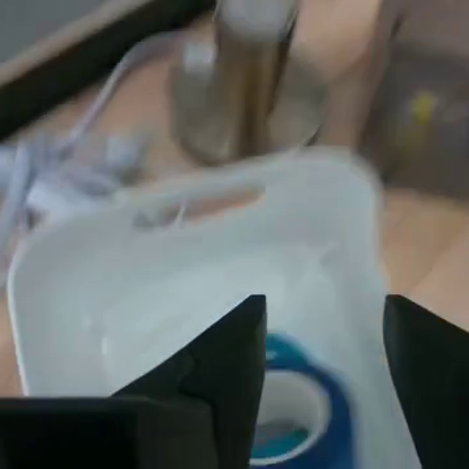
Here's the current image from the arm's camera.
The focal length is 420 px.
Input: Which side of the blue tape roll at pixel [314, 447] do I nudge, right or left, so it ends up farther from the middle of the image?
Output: Left
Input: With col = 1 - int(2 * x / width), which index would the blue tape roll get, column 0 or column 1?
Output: Column 0
